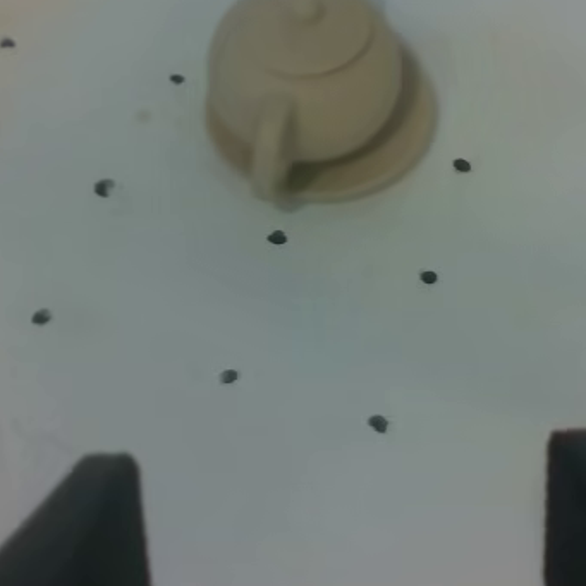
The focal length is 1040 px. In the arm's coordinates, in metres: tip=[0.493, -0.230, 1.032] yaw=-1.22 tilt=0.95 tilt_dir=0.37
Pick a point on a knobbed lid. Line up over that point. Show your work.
Knobbed lid: at (305, 26)
Where the gripper would land: below the image
Error right in the image ≈ 0.005 m
Error up in the image ≈ 0.269 m
Image right, in the arm's axes = (cos(yaw), sin(yaw)) = (cos(-1.22), sin(-1.22)) = (0.344, -0.939)
Image up, in the arm's axes = (-sin(yaw), cos(yaw)) = (0.939, 0.344)
Move = error right · image right + error up · image up = 0.005 · (0.344, -0.939) + 0.269 · (0.939, 0.344) = (0.254, 0.088) m
New position = tip + move = (0.493, -0.230) + (0.254, 0.088) = (0.747, -0.142) m
Distance to move = √(0.254² + 0.088²) = 0.269 m
Already lined up (within 0.02 m)? 0.269 ≥ 0.02, so no
